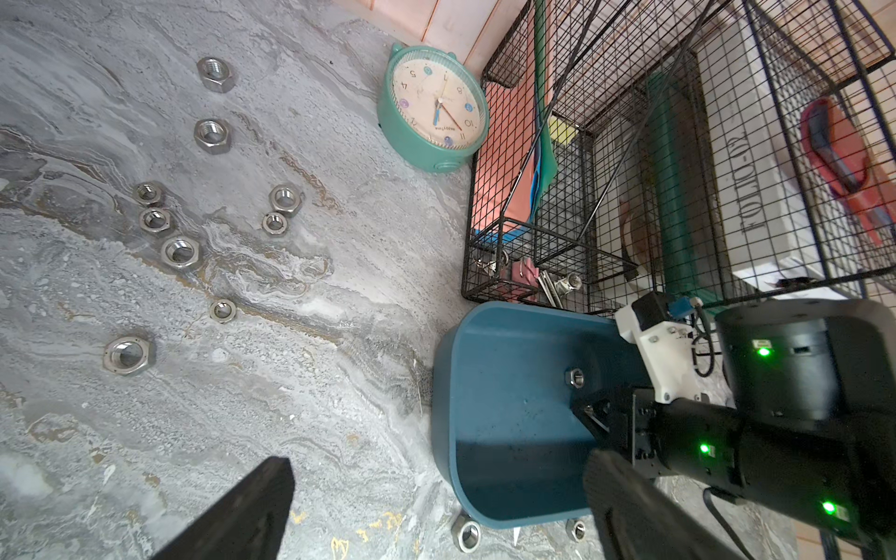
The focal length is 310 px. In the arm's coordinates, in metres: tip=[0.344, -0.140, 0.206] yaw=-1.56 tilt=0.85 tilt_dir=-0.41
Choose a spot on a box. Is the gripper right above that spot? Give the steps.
Box: pixel (508, 411)
Where the gripper would land: (344, 414)
Gap right in the picture ≈ 0.163 m
Gap up in the picture ≈ -0.005 m
Picture right, in the arm's axes = (cos(yaw), sin(yaw)) = (cos(-1.56), sin(-1.56)) = (0.011, -1.000)
Picture up, in the arm's axes = (-sin(yaw), cos(yaw)) = (1.000, 0.011)
Move = gap right × picture right + gap up × picture up = 0.163 × (0.011, -1.000) + (-0.005) × (1.000, 0.011) = (-0.003, -0.163) m
Target = tip + move = (0.344, -0.140) + (-0.003, -0.163) = (0.341, -0.303) m
Length of the move = √((-0.003)² + (-0.163)²) = 0.163 m
Lined up (within 0.02 m)? 0.163 ≥ 0.02, so no
